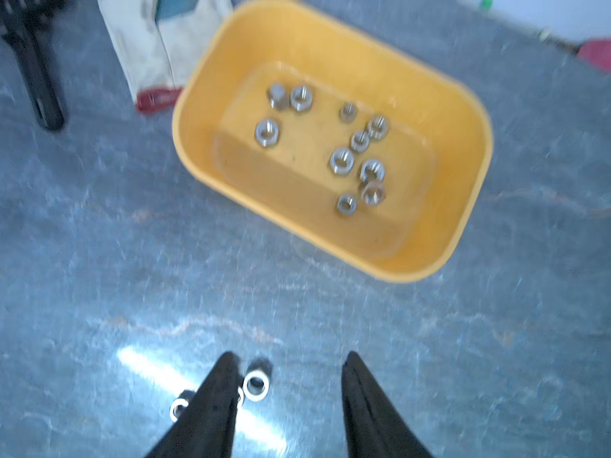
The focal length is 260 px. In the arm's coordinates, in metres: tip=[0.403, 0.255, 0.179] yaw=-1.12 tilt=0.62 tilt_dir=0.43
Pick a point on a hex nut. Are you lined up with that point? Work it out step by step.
Hex nut: at (343, 159)
Going straight down, the gripper lands at: (286, 305)
Offset right in the image ≈ 0.058 m
Offset up in the image ≈ 0.140 m
Image right, in the arm's axes = (cos(yaw), sin(yaw)) = (cos(-1.12), sin(-1.12)) = (0.436, -0.900)
Image up, in the arm's axes = (-sin(yaw), cos(yaw)) = (0.900, 0.436)
Move = offset right × image right + offset up × image up = 0.058 × (0.436, -0.900) + 0.140 × (0.900, 0.436) = (0.151, 0.009) m
Target = tip + move = (0.403, 0.255) + (0.151, 0.009) = (0.554, 0.264) m
Length of the move = √(0.151² + 0.009²) = 0.151 m
Lined up (within 0.02 m)? 0.151 ≥ 0.02, so no
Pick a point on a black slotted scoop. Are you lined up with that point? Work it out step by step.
Black slotted scoop: at (7, 18)
Going straight down, the gripper lands at: (286, 305)
Offset right in the image ≈ -0.304 m
Offset up in the image ≈ 0.278 m
Image right, in the arm's axes = (cos(yaw), sin(yaw)) = (cos(-1.12), sin(-1.12)) = (0.436, -0.900)
Image up, in the arm's axes = (-sin(yaw), cos(yaw)) = (0.900, 0.436)
Move = offset right × image right + offset up × image up = -0.304 × (0.436, -0.900) + 0.278 × (0.900, 0.436) = (0.118, 0.395) m
Target = tip + move = (0.403, 0.255) + (0.118, 0.395) = (0.521, 0.650) m
Length of the move = √(0.118² + 0.395²) = 0.412 m
Lined up (within 0.02 m)? 0.412 ≥ 0.02, so no
